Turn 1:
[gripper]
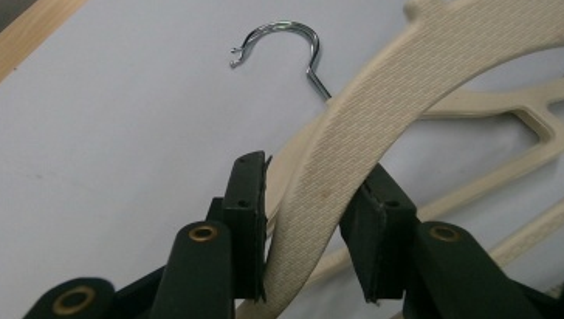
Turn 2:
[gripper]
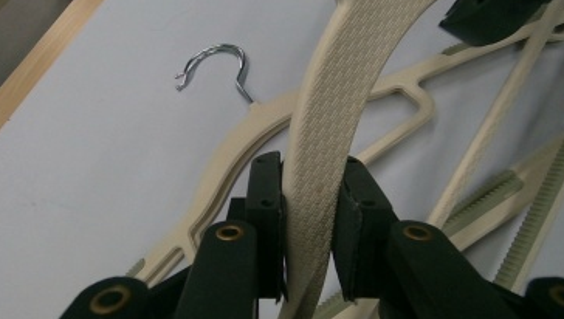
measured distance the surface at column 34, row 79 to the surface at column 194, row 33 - 20.6 cm
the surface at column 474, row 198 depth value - 15.8 cm
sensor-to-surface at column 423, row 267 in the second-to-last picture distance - 6.7 cm
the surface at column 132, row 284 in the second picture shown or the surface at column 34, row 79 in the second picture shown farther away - The surface at column 34, row 79 in the second picture shown
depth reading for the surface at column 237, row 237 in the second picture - 7.0 cm
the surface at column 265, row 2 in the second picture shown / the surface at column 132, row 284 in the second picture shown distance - 25.2 cm
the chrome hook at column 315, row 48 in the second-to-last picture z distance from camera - 20.3 cm
